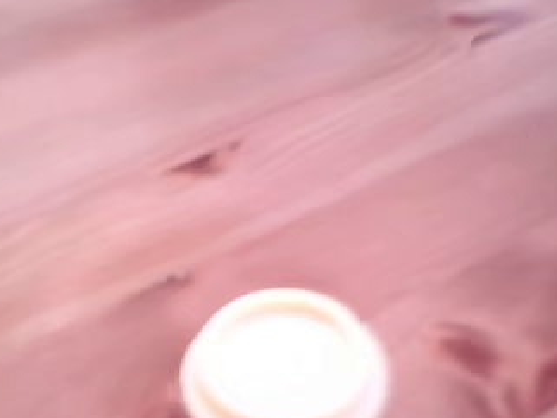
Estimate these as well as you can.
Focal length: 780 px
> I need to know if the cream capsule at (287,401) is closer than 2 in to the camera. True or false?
False
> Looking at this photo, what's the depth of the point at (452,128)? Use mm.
Close to 275 mm.
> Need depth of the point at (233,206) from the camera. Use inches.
Around 9.6 in.
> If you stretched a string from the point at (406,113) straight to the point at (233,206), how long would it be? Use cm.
It comes to 7.9 cm.
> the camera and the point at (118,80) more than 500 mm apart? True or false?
False
